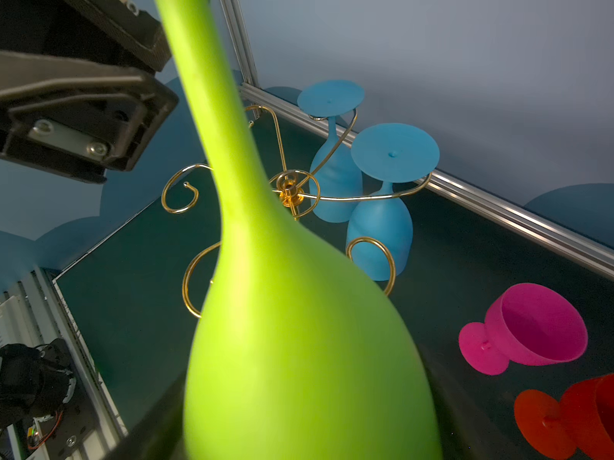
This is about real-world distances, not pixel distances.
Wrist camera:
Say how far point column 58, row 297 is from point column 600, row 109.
The distance is about 104.9 cm.

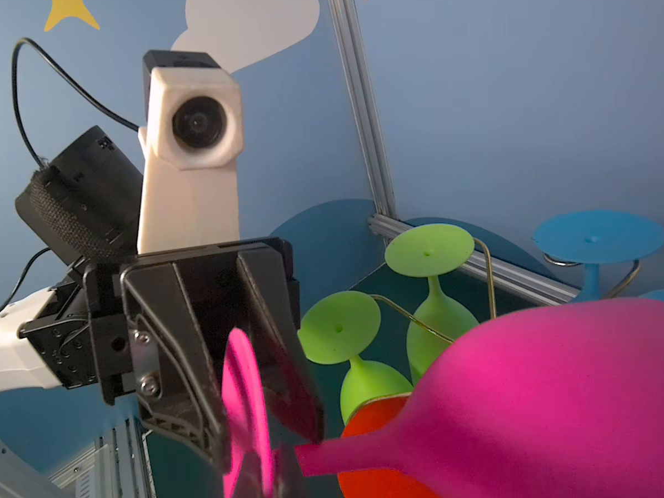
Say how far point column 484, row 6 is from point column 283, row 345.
The distance is about 57.1 cm.

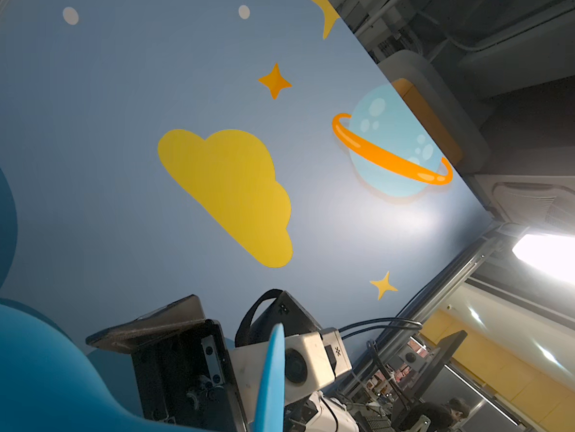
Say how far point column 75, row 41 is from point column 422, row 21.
The distance is about 268.6 cm.

